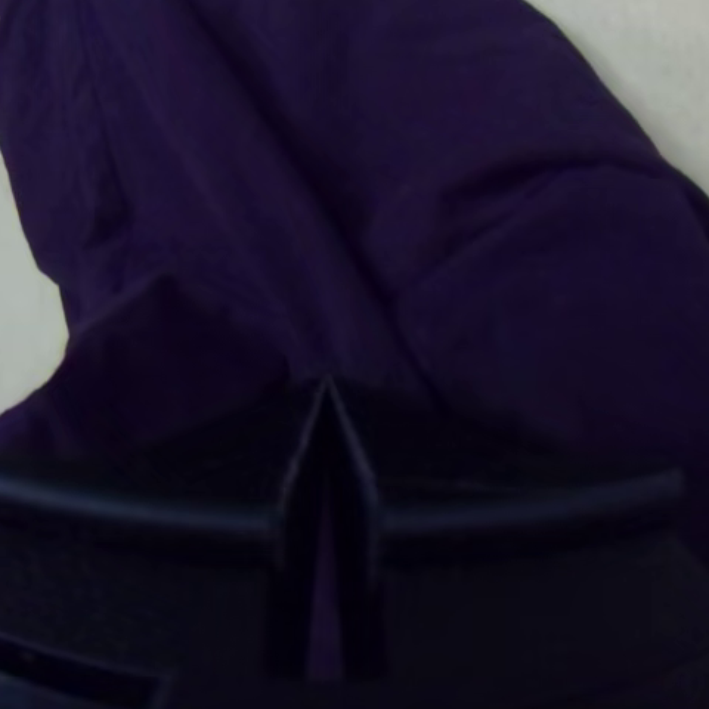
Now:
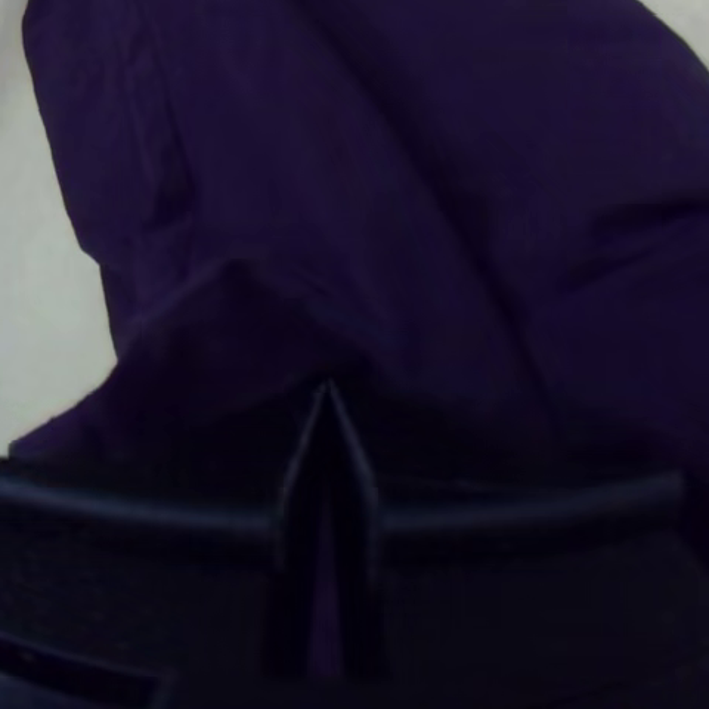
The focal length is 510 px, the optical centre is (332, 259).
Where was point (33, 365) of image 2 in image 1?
[1, 357]
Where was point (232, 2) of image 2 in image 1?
[128, 20]
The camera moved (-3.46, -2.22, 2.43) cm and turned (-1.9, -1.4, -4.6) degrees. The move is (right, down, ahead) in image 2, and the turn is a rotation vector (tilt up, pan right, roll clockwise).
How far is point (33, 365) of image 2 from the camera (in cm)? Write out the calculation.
Match in image 1: (1, 357)
Lens distortion: too large to triangulate
Depth ≈ 23.2 cm
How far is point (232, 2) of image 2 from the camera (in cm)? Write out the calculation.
Match in image 1: (128, 20)
Lens distortion: too large to triangulate
Depth ≈ 14.0 cm
